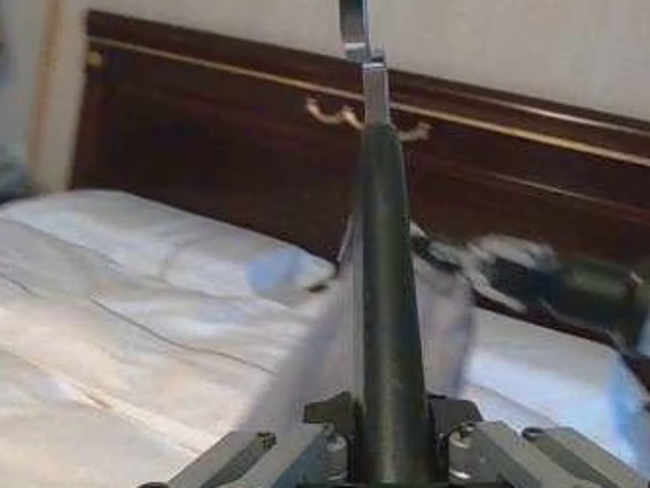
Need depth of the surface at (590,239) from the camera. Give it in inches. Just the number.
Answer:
71.6
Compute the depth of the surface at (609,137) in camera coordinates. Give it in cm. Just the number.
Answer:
176.6
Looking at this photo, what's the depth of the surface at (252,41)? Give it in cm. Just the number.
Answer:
213.6
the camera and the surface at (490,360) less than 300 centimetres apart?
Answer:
yes
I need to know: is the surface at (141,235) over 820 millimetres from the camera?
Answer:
yes
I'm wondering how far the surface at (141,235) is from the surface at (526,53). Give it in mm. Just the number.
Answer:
1059
